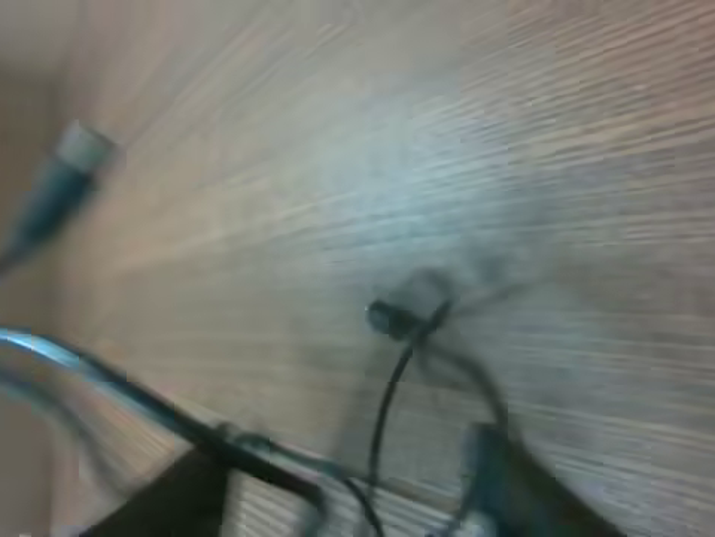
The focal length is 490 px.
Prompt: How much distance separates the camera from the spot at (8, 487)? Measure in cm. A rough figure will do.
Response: 77 cm.

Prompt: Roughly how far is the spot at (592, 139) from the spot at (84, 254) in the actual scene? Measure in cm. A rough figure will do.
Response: 67 cm.

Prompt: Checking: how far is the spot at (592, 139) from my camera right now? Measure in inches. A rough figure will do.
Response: 6 in.

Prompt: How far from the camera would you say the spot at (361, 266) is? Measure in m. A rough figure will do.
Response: 0.24 m.

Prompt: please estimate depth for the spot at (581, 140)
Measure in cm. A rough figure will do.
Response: 16 cm.

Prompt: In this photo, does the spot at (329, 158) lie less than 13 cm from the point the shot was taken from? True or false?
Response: False.

